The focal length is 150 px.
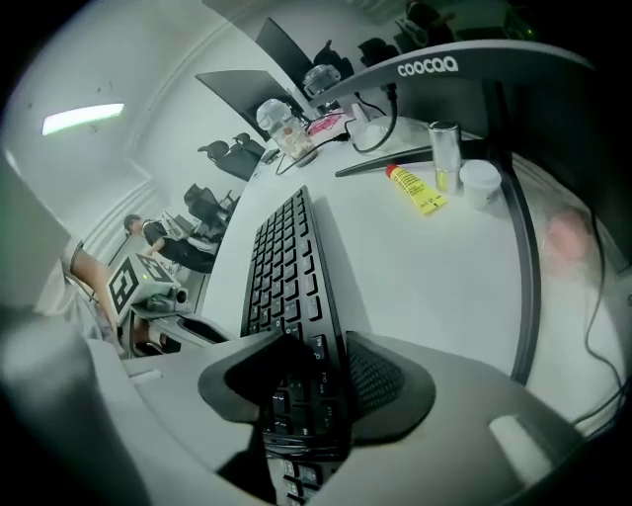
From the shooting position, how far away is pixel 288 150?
0.334m

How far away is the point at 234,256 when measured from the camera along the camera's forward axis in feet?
1.070

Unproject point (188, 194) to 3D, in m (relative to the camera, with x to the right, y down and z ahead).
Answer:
(-1.640, -0.798, 1.498)

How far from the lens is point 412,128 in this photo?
170 millimetres

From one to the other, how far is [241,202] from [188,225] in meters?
2.639

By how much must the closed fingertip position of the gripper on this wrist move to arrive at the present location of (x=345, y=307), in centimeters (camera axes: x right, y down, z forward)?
(3.2, -1.0, 1.4)

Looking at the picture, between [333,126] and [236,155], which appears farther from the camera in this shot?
[236,155]

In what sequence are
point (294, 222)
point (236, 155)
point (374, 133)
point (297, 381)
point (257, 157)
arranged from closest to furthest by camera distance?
point (297, 381) → point (294, 222) → point (374, 133) → point (236, 155) → point (257, 157)

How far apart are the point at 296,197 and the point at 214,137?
3.158 metres

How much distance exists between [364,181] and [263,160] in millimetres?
1117

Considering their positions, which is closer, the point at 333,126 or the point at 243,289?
the point at 243,289

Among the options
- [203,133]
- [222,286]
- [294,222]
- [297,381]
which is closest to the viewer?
[297,381]

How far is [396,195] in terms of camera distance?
5.70 inches

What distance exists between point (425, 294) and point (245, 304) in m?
0.169

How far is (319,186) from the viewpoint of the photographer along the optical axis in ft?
0.833

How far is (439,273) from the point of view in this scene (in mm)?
89

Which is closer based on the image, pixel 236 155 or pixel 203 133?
pixel 236 155

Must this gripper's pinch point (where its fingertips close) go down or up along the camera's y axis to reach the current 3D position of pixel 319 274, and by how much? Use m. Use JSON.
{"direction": "up", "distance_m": 0.039}

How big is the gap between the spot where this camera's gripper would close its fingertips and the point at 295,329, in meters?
0.009

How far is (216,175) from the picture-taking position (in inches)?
88.81

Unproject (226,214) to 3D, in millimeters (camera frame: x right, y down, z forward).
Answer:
(-1340, -621, 2018)

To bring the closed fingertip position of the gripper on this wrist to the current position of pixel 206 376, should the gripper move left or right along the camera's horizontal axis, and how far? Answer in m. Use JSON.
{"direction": "left", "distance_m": 0.034}

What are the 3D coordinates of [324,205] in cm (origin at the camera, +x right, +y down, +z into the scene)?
(1.3, -7.5, 21.3)

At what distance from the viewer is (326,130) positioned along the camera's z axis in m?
0.471

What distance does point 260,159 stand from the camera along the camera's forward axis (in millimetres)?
1352

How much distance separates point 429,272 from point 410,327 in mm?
42

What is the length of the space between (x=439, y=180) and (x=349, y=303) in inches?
5.54
